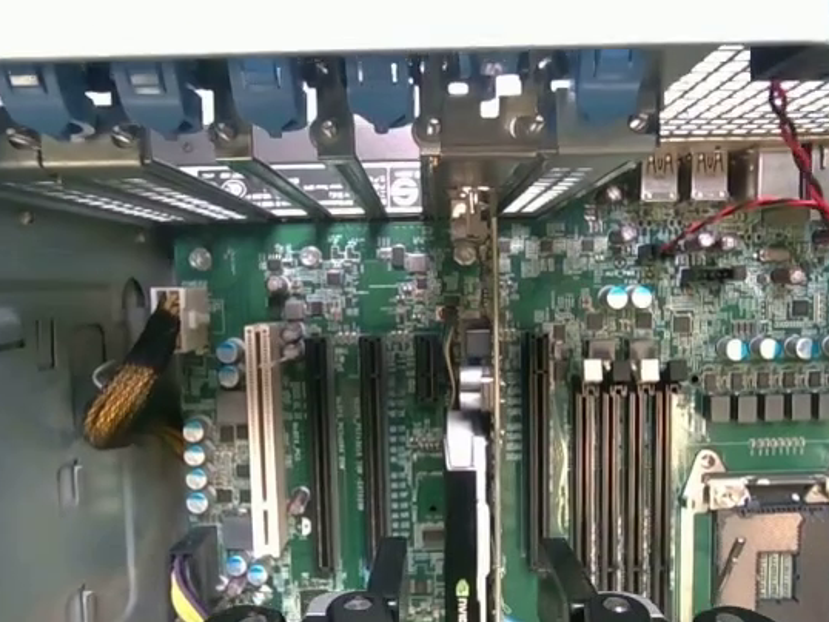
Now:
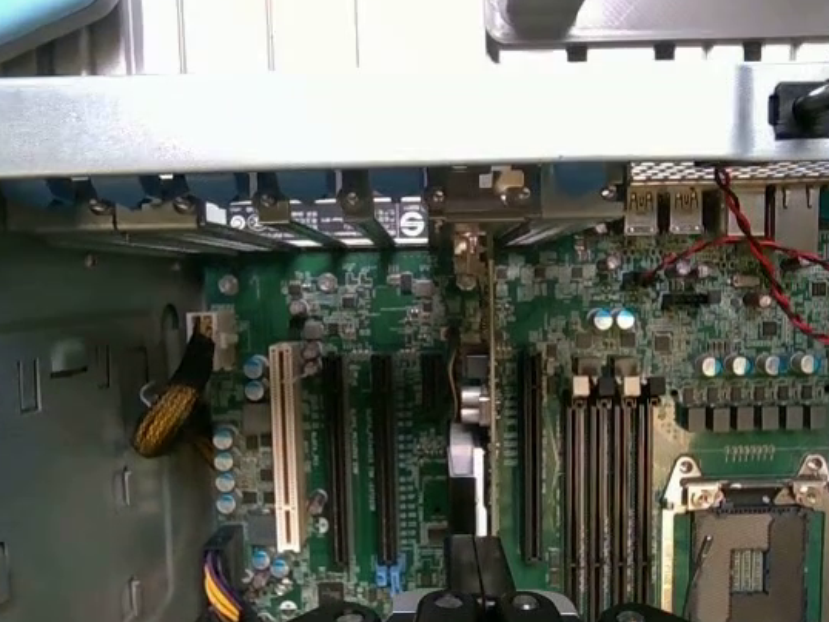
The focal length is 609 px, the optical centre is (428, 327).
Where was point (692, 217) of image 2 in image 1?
[716, 182]
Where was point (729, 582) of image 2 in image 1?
[755, 589]
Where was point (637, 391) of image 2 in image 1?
[655, 376]
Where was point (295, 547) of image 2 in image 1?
[274, 551]
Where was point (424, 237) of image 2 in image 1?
[418, 206]
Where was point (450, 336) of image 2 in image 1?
[447, 316]
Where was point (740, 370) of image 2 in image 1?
[768, 353]
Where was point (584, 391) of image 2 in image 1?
[596, 377]
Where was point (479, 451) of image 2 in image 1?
[481, 441]
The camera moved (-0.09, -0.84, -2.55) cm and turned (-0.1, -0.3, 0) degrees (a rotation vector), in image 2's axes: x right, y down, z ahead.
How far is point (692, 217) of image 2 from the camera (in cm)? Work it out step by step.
Match in image 1: (716, 182)
Lens distortion: small
Corrected for the turn = (716, 182) rotated by (0.1, 0.3, 0) degrees = (720, 181)
Parallax in y = 181 - 217 = -36 px
Pixels from centre = 181 - 327 = -146 px
Depth = (focal length * move down - pixels from centre * move ahead) / parallax = (609 * (-0.84) - (-146) * (-2.55)) / (-36) = (-511.56 - 372.3) / (-36) = -883.86 / (-36) = 24.6 cm
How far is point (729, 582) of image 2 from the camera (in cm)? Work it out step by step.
Match in image 1: (755, 589)
Lens distortion: small
Corrected for the turn = (755, 589) rotated by (0.1, 0.3, 0) degrees = (759, 588)
Parallax in x = 759 - 729 = 30 px
Pixels from centre = 759 - 428 = 331 px
Depth = (focal length * move right - pixels from centre * move ahead) / parallax = (609 * (-0.09) - 331 * (-2.55)) / 30 = (-54.81 - (-844.05)) / 30 = 789.24 / 30 = 26.3 cm
